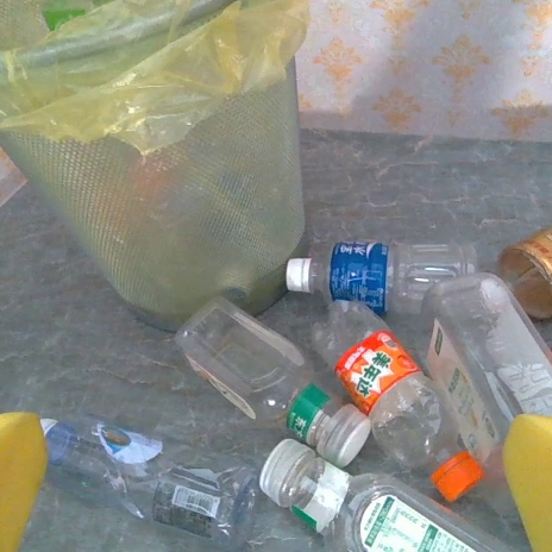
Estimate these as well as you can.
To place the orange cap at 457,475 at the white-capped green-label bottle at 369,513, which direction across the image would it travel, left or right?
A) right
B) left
B) left
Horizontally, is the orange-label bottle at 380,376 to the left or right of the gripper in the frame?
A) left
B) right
B) right
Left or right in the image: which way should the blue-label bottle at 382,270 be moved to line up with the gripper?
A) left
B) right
A) left
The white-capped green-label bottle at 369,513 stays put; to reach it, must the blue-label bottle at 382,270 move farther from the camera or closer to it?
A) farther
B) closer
B) closer
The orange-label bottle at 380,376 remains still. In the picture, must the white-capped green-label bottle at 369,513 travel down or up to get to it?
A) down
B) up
B) up
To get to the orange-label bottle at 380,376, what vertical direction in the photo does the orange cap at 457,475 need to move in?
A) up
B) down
A) up
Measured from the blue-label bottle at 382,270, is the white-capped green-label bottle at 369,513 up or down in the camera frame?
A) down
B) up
A) down
